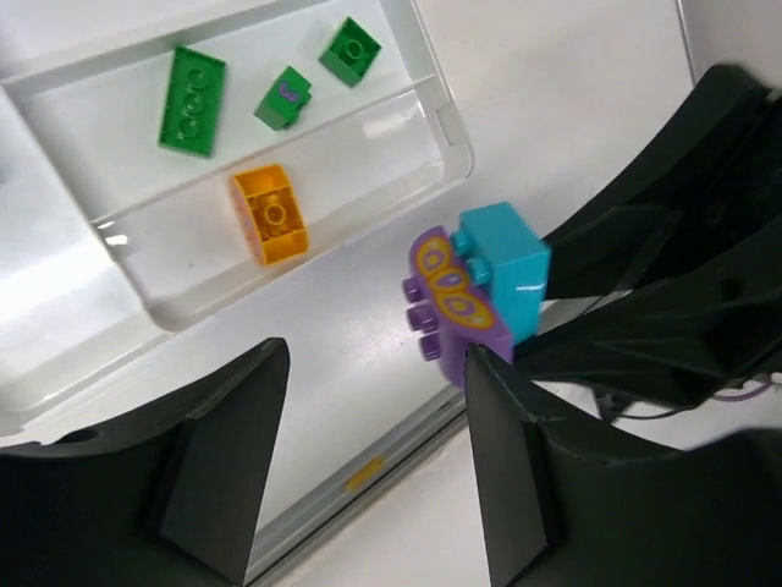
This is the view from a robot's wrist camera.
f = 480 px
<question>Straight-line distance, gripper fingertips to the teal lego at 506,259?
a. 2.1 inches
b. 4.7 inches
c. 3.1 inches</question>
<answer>a. 2.1 inches</answer>
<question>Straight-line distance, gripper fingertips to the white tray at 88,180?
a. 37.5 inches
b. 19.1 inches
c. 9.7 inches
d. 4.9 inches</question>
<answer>c. 9.7 inches</answer>
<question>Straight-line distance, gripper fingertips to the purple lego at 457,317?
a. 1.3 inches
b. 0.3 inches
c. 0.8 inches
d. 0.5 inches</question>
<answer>a. 1.3 inches</answer>
